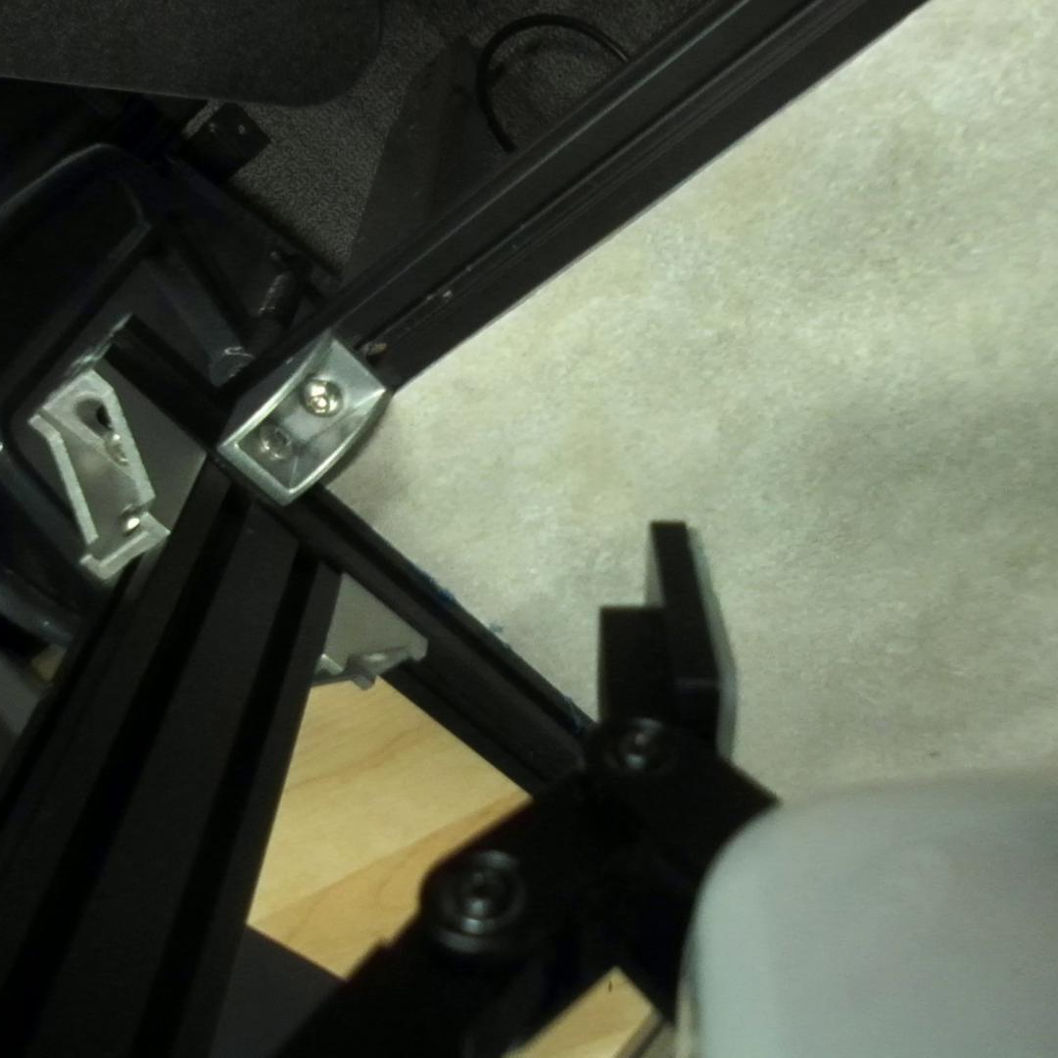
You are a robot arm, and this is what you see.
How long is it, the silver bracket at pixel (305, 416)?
1.4 inches.
